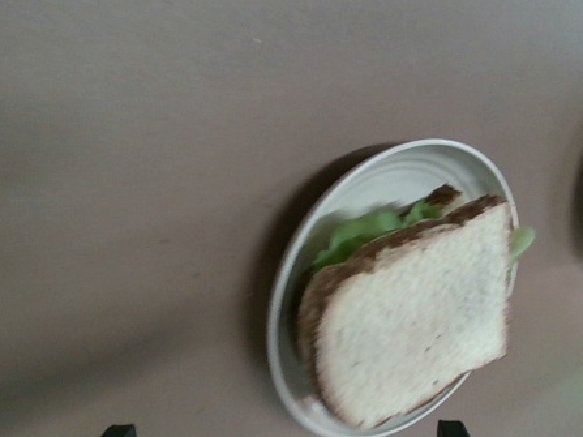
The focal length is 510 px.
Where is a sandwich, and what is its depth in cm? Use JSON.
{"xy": [412, 308], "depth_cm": 27.8}
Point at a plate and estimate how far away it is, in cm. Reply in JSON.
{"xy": [294, 317], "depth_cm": 28.9}
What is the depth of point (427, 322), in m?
0.29
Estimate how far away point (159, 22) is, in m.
0.21
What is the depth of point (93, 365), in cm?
24.3
